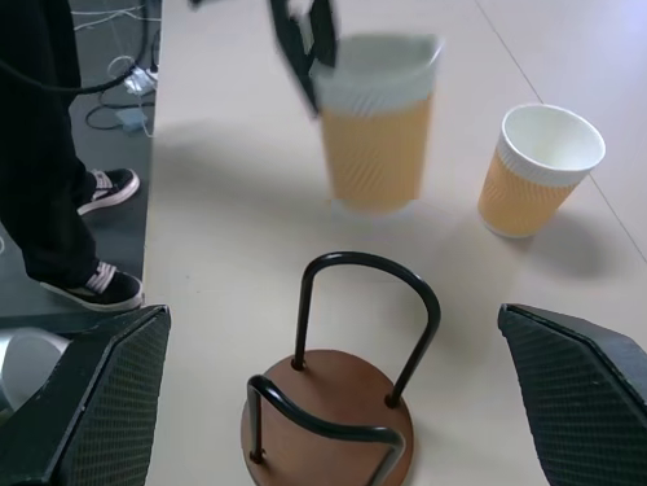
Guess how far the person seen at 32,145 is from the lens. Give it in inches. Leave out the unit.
33.8
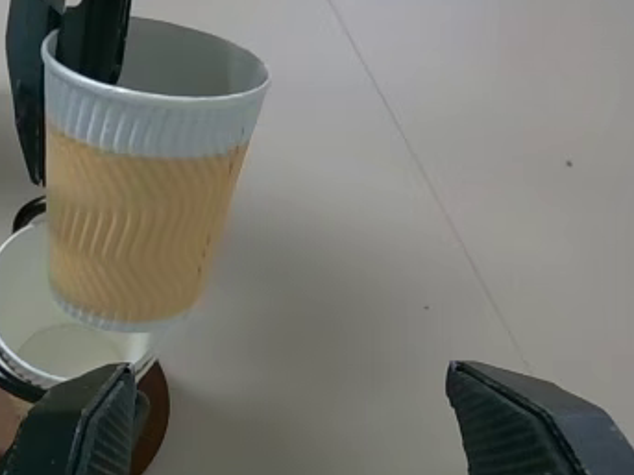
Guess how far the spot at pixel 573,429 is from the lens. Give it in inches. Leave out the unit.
3.1
